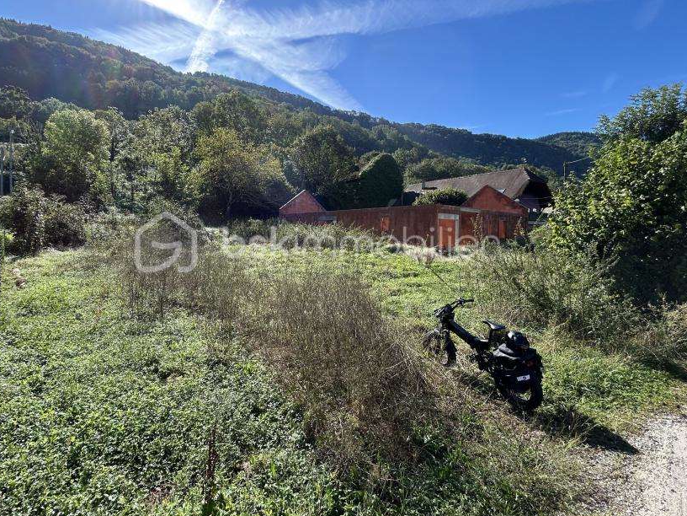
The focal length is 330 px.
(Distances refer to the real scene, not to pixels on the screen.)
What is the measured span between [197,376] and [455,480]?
284 cm

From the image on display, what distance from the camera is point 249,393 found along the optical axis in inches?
144

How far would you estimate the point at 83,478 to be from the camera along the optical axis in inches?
96.9

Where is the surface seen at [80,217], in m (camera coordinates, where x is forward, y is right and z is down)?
(12.88, -10.97, -1.72)

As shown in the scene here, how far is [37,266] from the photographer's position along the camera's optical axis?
875cm

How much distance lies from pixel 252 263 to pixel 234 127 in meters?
25.5

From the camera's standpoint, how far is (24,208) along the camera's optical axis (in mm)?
10894

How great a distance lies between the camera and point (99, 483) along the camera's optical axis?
242cm

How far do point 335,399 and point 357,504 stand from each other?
3.29 feet

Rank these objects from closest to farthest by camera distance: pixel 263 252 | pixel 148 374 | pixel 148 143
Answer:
pixel 148 374, pixel 263 252, pixel 148 143

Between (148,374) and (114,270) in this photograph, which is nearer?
(148,374)

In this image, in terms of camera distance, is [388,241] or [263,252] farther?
[388,241]

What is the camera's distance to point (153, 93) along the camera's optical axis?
5291cm

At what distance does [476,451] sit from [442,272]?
718cm

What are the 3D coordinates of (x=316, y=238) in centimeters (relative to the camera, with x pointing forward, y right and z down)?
(1365, -121, -87)

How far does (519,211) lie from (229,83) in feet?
228

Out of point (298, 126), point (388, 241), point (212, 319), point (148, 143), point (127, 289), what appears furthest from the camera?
point (298, 126)

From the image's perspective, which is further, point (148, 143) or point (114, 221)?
point (148, 143)

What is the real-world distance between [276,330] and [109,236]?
10170 millimetres

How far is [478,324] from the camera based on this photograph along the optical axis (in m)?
6.17

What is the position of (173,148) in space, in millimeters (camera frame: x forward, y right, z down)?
(20166, -10964, -7041)

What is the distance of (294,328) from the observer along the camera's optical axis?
4598mm

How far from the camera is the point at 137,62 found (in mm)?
65894
